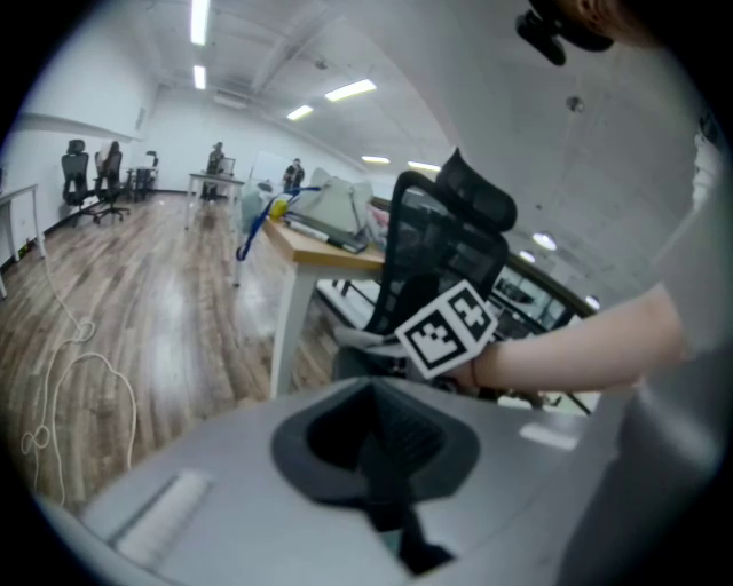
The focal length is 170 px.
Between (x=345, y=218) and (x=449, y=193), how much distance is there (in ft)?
1.08

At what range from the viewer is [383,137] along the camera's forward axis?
11.482 ft

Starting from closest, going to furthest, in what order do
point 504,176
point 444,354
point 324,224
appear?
point 444,354 < point 324,224 < point 504,176

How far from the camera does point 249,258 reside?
1715 mm

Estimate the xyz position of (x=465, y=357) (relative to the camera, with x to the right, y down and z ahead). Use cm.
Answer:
(9.0, 5.9, 14.1)

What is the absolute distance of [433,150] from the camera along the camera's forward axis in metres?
3.33

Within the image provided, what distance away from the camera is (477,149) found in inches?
67.51

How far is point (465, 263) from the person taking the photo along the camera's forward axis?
52.2 cm

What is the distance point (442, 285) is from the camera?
50.8cm

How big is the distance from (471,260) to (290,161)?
217.18 inches

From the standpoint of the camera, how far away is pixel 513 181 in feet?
8.26

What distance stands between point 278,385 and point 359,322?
35.19 inches

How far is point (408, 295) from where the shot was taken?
0.47 meters

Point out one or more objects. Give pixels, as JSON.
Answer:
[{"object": "wooden floor", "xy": [126, 297]}]

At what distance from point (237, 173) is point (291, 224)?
207.76 inches

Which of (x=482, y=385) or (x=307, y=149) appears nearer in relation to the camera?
(x=482, y=385)

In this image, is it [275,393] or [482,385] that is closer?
[482,385]

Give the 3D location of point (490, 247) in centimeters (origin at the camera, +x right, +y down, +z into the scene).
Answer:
(44.8, -16.7, 54.1)
